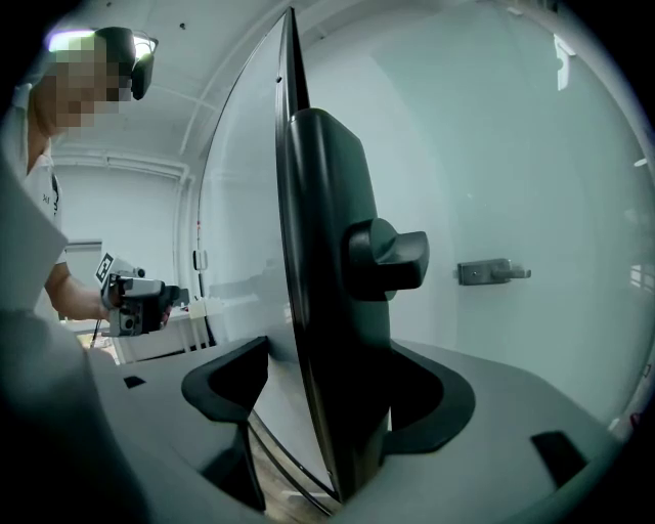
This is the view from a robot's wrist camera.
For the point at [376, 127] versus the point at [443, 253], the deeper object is the point at [376, 127].
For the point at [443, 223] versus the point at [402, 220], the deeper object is the point at [402, 220].
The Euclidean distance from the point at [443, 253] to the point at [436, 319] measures 23.4 cm.
